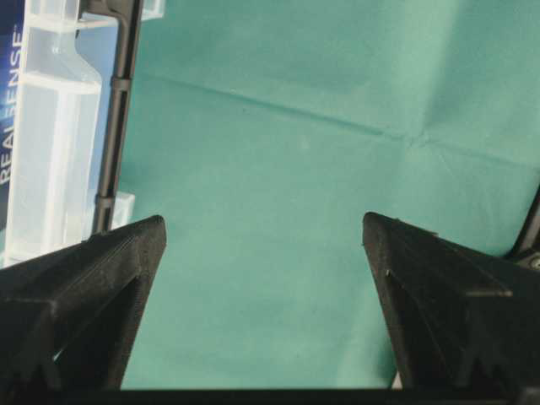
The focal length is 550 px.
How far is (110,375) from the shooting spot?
0.119 metres

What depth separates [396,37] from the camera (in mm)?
354

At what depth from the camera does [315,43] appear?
358mm

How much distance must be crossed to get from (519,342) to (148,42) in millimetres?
334

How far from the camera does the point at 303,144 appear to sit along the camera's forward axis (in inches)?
14.97

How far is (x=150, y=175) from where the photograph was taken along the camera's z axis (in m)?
0.395

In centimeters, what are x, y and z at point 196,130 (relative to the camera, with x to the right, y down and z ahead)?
(-4.9, -5.6, 38.2)

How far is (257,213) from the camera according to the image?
39.9cm

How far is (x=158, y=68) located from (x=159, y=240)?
0.245 m

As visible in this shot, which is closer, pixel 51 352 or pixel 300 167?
pixel 51 352

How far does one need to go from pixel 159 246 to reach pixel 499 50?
291mm

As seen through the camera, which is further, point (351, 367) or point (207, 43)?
point (351, 367)

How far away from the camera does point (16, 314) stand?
86 millimetres

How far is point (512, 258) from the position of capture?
1.288ft

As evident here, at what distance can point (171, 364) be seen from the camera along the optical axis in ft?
1.462

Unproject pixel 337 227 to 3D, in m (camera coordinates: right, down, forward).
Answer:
(0.052, 0.012, 0.399)

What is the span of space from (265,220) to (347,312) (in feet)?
0.317

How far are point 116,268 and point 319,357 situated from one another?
34.0 centimetres

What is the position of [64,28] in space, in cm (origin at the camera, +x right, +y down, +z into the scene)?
(-7.1, -6.4, 19.2)

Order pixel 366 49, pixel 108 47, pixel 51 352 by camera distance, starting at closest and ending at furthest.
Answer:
pixel 51 352, pixel 108 47, pixel 366 49

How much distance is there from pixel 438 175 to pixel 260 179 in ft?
0.408

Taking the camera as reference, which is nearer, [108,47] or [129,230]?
[129,230]

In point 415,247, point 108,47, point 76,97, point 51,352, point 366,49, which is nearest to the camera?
point 51,352
